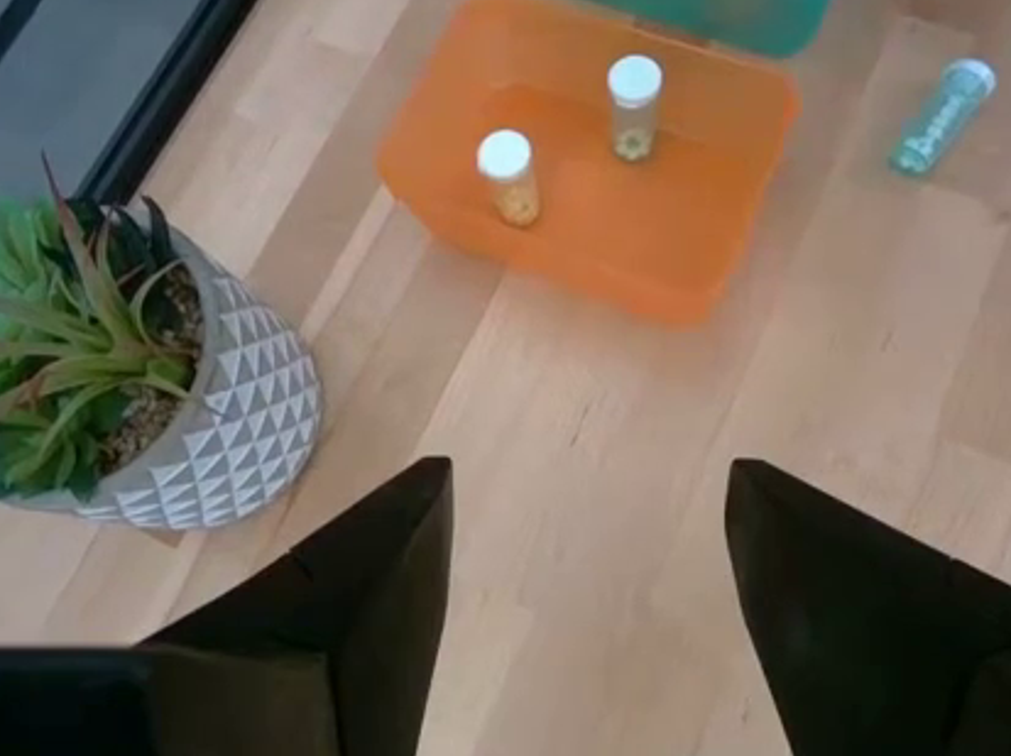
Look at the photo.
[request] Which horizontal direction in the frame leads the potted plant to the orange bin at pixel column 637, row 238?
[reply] Right
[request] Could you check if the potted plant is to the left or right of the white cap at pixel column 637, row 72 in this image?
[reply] Left
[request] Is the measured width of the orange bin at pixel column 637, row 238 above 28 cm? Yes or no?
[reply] No
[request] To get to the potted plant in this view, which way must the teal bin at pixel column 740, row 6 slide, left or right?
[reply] Left
